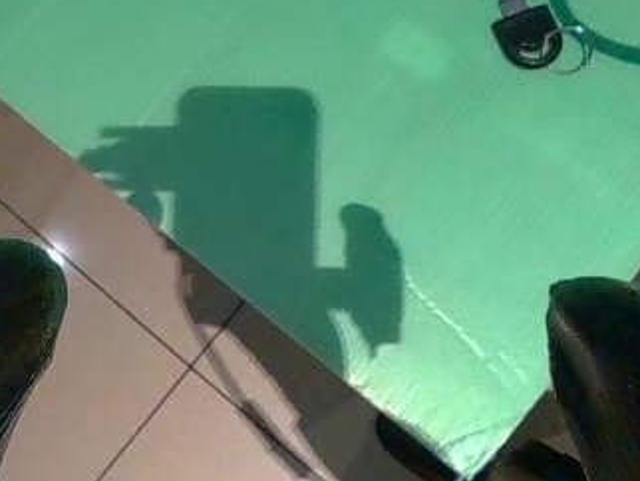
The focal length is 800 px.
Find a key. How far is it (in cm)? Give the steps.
Location: (529, 38)
Opposite edges: (493, 27), (539, 4)
Apparent span = sqrt((539 - 493)**2 + (27 - 4)**2) = 51 px
Real span ~ 1.8 cm
Distance = focal length * real span / apparent span = 800 * 1.8 / 51 = 28.2 cm
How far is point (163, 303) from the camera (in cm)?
82.2
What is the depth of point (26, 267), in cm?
9.8
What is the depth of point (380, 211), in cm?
26.8
